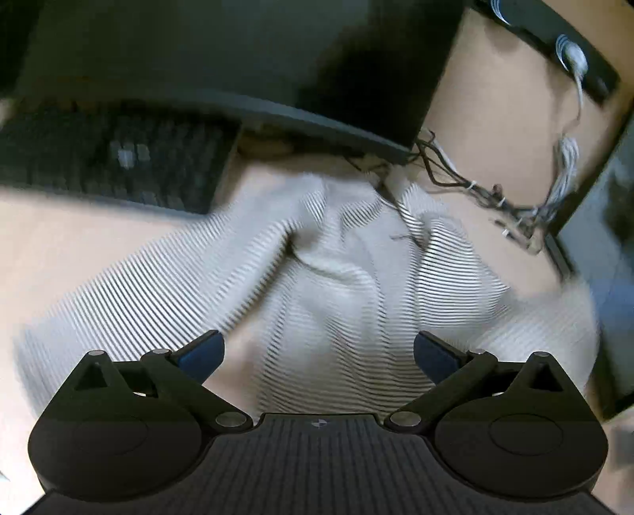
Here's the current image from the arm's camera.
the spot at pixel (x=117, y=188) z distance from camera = 23 cm
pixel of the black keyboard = (x=119, y=159)
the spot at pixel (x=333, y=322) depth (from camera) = 21 cm
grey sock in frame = no
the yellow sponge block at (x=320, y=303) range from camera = yellow sponge block not found
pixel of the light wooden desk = (x=79, y=238)
